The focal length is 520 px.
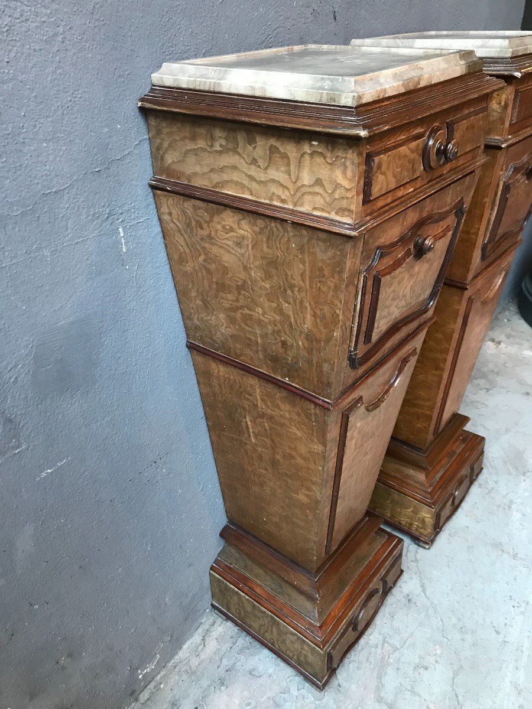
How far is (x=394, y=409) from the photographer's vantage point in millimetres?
1177

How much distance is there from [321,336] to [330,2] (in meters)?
0.77

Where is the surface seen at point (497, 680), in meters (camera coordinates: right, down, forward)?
(0.55, 0.77, 1.23)

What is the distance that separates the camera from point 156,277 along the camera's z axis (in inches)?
36.0

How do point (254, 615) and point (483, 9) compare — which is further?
point (483, 9)

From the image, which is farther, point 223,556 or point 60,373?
point 223,556

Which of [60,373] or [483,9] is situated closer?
[60,373]

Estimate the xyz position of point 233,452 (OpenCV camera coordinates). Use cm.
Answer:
(-7, 22, 115)

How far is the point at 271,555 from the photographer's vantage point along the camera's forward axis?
1254mm

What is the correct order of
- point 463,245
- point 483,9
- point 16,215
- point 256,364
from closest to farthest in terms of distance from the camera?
point 16,215, point 256,364, point 463,245, point 483,9

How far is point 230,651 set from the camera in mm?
1303

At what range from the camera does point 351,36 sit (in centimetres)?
118

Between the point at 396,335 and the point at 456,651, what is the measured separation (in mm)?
874

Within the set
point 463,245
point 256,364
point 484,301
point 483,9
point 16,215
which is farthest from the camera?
point 483,9

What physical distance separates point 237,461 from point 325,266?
58 cm

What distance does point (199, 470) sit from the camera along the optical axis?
3.89 ft

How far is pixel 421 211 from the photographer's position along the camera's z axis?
821 millimetres

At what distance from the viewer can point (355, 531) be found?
4.37 ft

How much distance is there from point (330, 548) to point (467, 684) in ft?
1.52

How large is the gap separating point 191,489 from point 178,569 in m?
0.21

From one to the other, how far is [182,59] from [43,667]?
108cm

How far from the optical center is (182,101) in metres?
0.74

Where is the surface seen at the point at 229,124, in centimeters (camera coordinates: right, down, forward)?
(-5, -31, 71)
